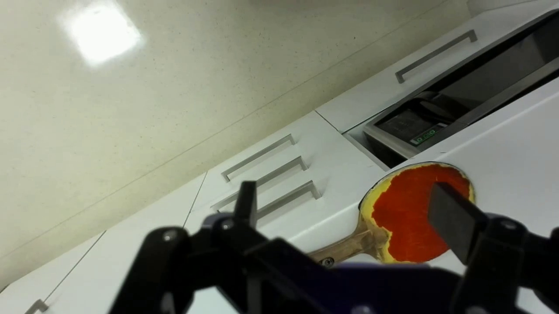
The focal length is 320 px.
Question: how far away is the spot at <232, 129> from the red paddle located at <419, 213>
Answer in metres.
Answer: 1.00

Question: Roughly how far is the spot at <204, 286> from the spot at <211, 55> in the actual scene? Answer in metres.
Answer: 1.25

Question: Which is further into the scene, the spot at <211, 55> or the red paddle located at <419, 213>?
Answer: spot at <211, 55>

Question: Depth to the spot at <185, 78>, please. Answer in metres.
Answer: 1.27

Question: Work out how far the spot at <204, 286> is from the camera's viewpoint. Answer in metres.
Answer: 0.12

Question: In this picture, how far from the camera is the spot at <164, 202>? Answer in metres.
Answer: 1.18

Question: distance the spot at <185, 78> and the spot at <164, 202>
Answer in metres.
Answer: 0.49

